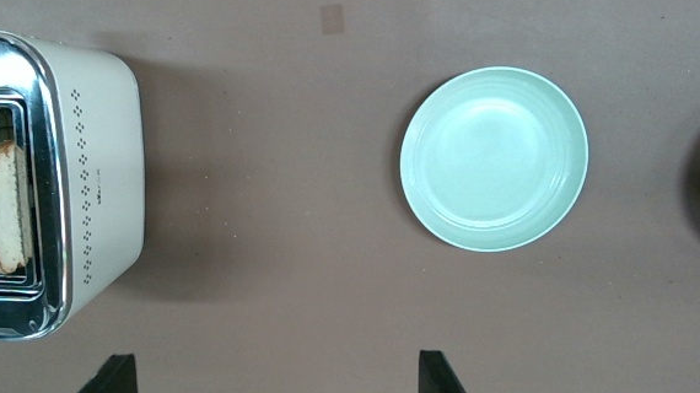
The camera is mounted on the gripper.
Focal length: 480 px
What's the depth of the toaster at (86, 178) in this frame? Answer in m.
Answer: 0.399
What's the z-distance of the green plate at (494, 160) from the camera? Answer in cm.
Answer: 52.1
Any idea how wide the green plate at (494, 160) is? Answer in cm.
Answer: 20.1
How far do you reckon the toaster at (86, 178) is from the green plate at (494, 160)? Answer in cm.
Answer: 41.0
